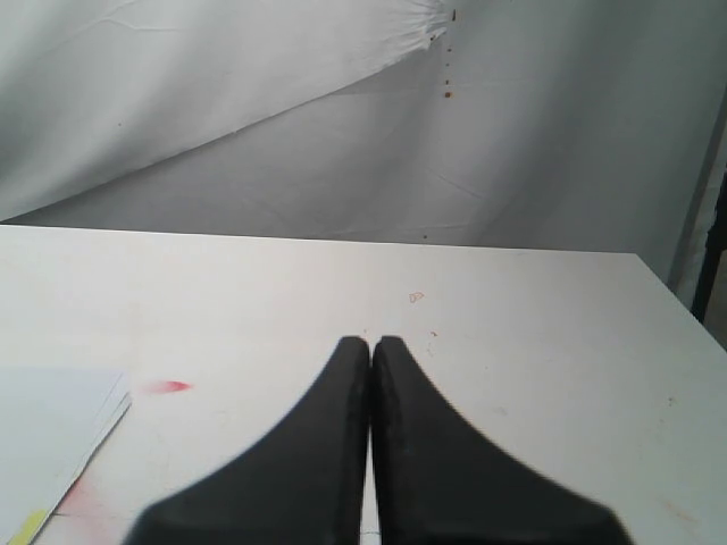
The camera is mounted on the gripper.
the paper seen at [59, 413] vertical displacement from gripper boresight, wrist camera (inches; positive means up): -7
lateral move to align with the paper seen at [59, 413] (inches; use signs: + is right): -8
